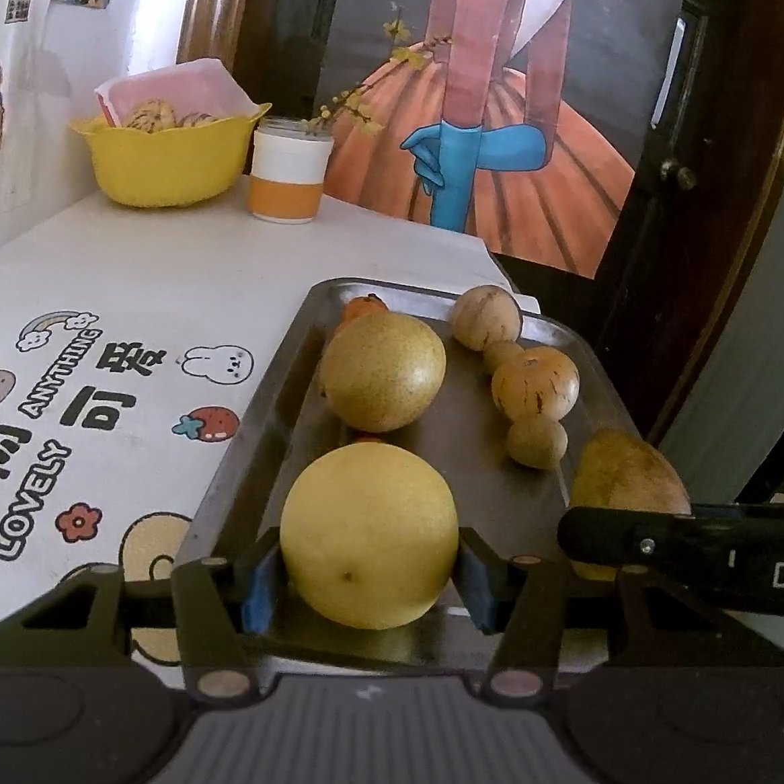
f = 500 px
grip width for the yellow fruit at <367, 523> (centimetres): 4.8
